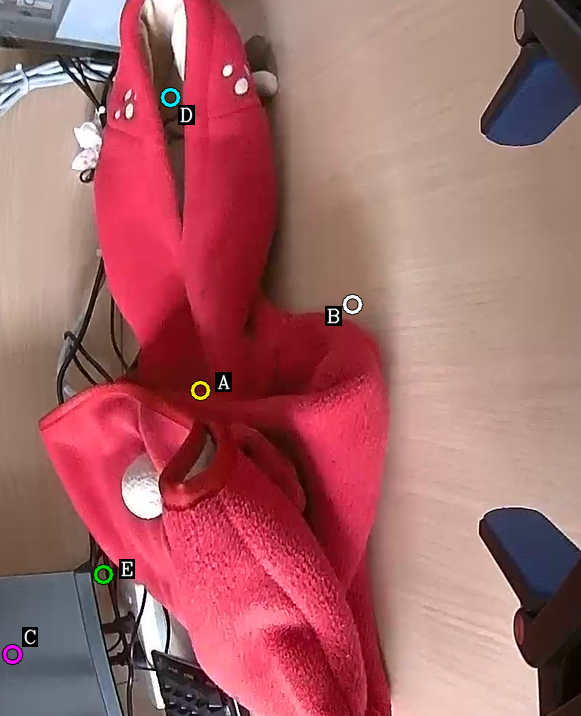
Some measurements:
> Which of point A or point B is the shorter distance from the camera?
point B
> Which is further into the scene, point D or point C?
point C
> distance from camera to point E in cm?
58.6
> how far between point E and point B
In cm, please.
48.0
